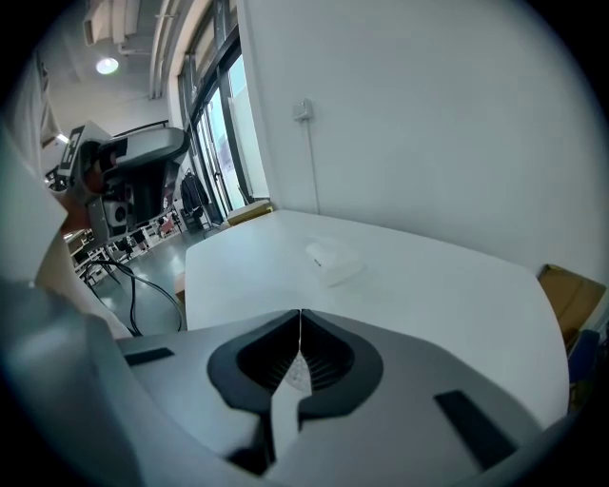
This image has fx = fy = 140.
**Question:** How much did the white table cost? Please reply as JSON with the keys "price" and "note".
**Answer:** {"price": null, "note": "The photo doesn't show what the table cost, so I can't tell."}

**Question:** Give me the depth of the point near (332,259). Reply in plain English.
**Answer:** Looking through the camera, the point near (332,259) is about 27.0 cm away.

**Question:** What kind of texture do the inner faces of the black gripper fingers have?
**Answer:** Ridged, with parallel ribs

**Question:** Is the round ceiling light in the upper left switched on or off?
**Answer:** Switched on

